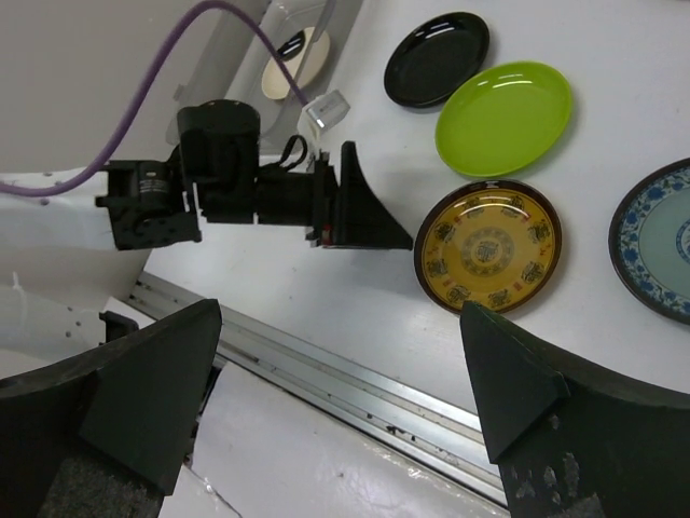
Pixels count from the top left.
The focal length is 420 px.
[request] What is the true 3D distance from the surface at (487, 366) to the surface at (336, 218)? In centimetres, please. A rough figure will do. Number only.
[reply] 29
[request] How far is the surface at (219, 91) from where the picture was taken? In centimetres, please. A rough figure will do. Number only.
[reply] 84
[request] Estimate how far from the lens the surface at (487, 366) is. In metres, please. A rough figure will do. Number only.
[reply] 0.12
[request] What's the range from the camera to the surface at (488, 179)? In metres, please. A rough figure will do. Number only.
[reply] 0.46
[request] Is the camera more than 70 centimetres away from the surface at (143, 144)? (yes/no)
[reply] yes
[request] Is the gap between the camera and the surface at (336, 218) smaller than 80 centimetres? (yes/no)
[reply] yes
